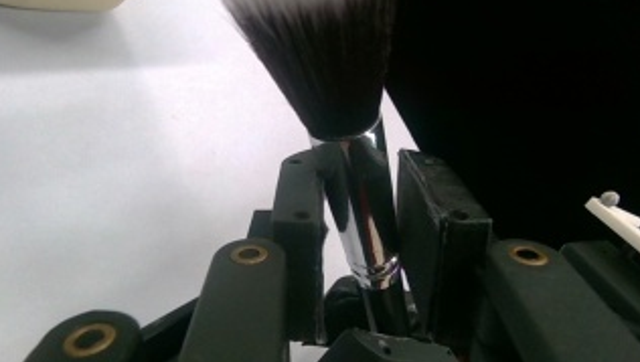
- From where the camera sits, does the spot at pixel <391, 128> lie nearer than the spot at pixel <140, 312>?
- no
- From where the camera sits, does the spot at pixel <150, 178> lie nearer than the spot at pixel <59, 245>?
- no
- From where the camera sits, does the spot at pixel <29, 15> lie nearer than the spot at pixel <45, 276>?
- no
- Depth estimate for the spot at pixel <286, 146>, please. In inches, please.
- 12.0 inches
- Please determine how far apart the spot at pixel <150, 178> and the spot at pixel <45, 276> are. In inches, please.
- 2.6 inches
